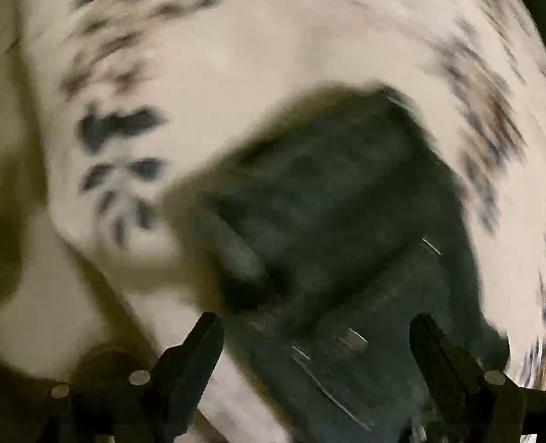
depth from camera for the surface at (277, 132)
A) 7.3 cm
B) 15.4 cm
B

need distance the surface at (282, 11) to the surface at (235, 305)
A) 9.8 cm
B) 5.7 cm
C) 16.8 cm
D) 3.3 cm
C

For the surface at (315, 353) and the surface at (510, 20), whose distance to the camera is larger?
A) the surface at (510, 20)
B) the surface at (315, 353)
A

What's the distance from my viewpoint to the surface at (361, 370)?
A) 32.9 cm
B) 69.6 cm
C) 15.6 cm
C

